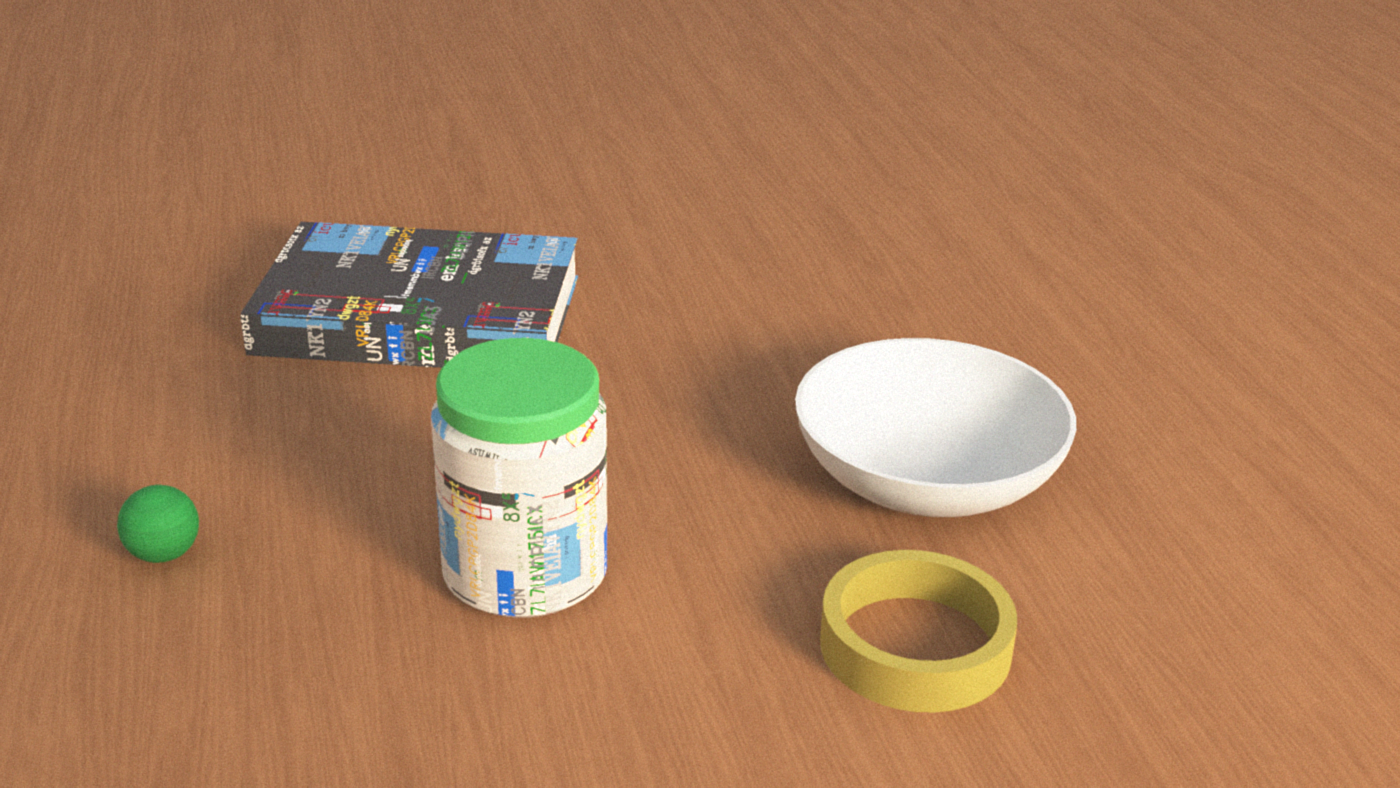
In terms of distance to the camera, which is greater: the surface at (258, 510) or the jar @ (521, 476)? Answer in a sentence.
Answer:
For the surface at (258, 510) versus the jar @ (521, 476), the deeper object is the surface at (258, 510).
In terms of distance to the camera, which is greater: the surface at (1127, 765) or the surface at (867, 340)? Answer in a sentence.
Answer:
For the surface at (1127, 765) versus the surface at (867, 340), the deeper object is the surface at (867, 340).
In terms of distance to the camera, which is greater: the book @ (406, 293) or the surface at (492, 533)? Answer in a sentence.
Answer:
For the book @ (406, 293) versus the surface at (492, 533), the deeper object is the book @ (406, 293).
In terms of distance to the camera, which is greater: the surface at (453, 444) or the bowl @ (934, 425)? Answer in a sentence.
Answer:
For the surface at (453, 444) versus the bowl @ (934, 425), the deeper object is the bowl @ (934, 425).
